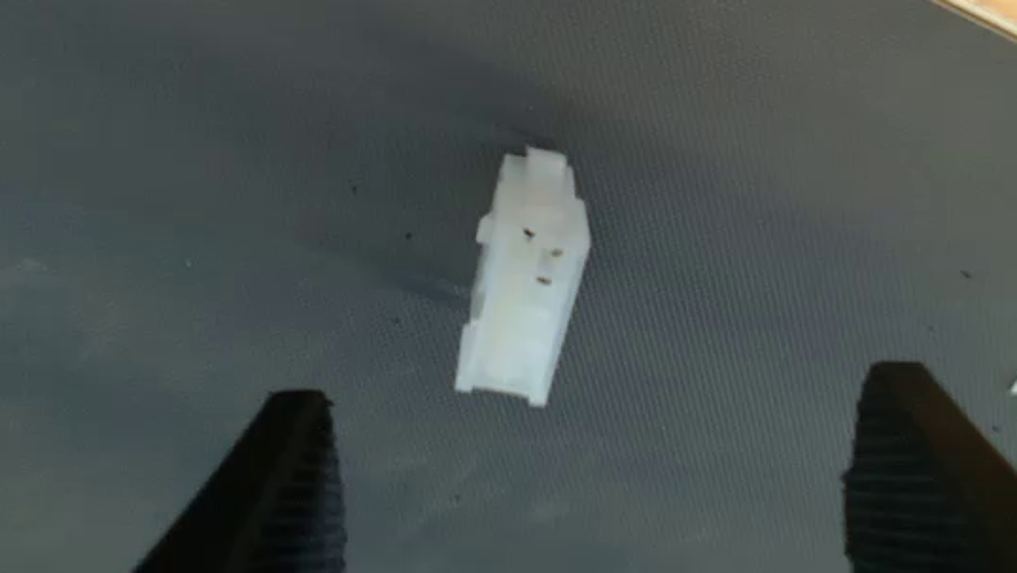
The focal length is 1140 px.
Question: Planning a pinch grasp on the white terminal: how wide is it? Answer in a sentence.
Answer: Edge to edge, the white terminal spans 0.5 inches.

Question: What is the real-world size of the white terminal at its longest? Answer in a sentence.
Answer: The physical length of the white terminal comes to roughly 1.3 inches.

